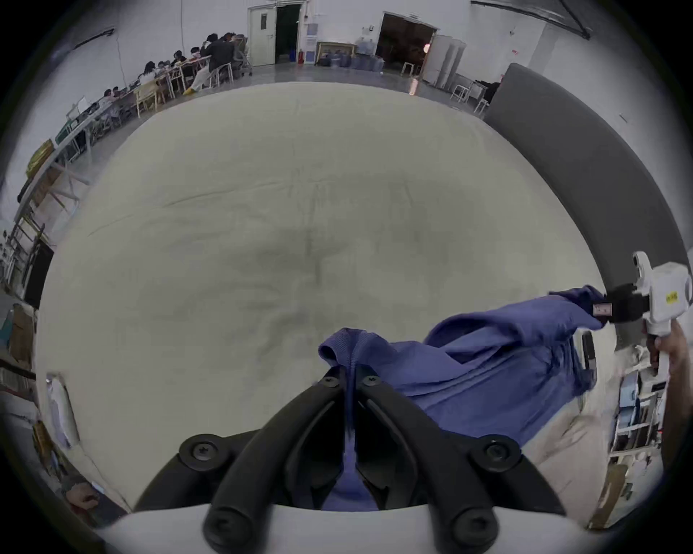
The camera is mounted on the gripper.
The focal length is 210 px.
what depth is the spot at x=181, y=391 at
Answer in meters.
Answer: 0.158m
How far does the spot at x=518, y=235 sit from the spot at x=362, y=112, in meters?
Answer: 0.562m
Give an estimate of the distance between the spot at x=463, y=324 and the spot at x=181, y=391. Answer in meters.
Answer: 0.341m
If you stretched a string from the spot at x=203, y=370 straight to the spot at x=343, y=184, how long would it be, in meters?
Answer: 0.335m
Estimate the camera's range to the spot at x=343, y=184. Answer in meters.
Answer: 0.324m
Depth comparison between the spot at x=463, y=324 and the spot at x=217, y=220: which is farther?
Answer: The spot at x=217, y=220
